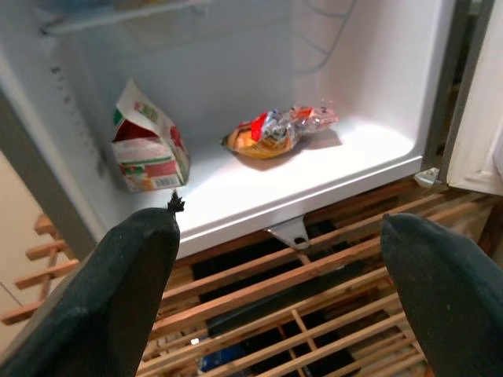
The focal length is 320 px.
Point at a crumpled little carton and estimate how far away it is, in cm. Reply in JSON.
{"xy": [145, 145], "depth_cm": 34.3}
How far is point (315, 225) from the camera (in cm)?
38.0
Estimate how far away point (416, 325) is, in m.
0.09
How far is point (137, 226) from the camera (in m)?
0.08
